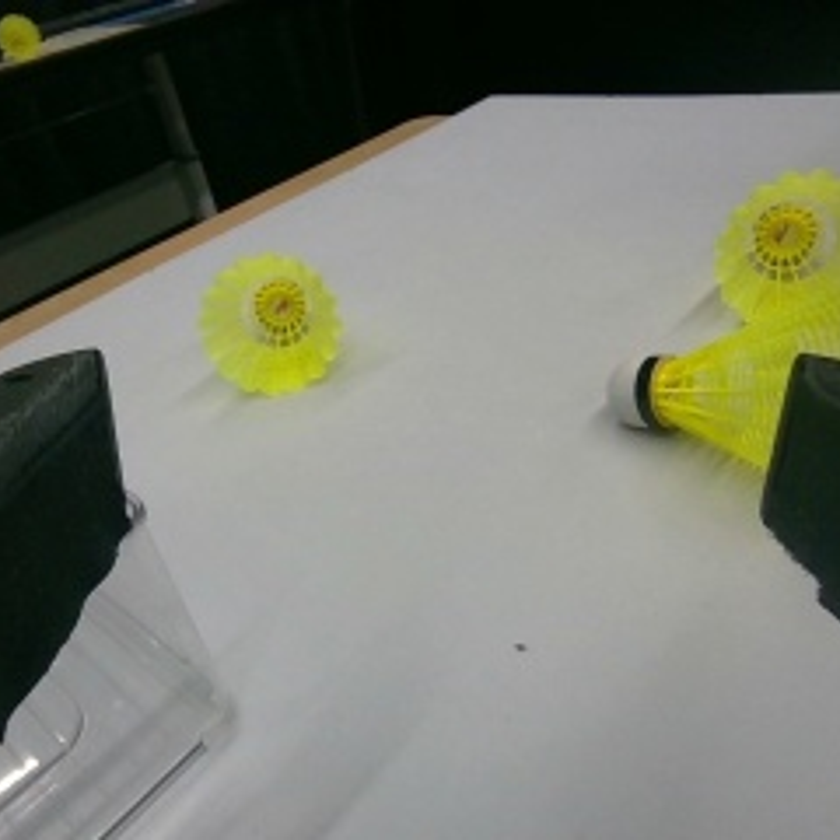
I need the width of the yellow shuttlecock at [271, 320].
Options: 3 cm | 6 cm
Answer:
6 cm
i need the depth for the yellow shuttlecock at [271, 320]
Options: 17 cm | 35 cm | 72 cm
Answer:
35 cm
